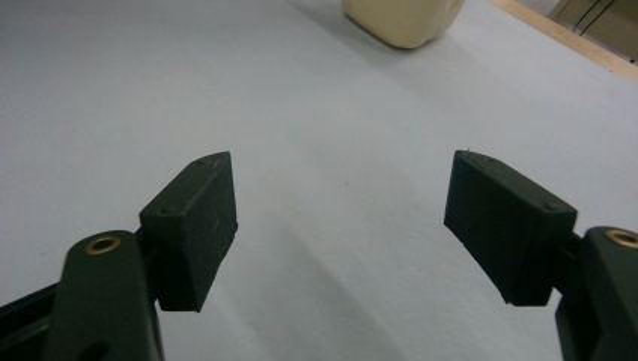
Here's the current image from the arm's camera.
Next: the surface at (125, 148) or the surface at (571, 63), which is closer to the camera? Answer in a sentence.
It looks like the surface at (125, 148) is nearer.

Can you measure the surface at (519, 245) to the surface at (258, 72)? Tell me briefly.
20 centimeters

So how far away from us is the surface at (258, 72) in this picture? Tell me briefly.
Close to 22 centimeters.

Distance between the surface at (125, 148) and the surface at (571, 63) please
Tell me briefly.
Close to 38 centimeters.

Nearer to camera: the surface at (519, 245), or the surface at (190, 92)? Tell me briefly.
Going with the surface at (519, 245).

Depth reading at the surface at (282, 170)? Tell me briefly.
Approximately 18 centimeters.

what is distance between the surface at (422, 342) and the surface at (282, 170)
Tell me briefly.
roughly 11 centimeters

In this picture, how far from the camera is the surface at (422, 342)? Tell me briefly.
Around 14 centimeters.

